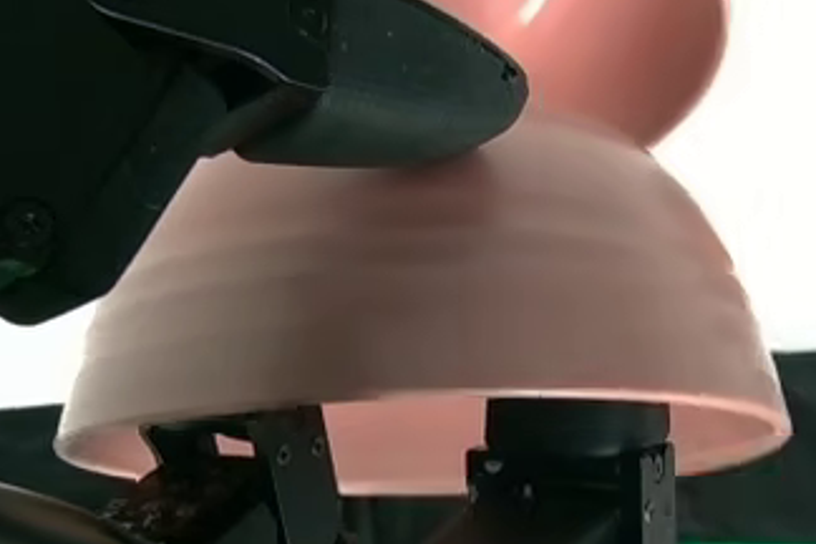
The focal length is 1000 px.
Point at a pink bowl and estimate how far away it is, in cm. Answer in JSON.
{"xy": [547, 263], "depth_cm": 12.4}
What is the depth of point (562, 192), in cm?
13.2
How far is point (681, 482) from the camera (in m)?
0.828
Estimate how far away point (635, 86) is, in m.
0.239
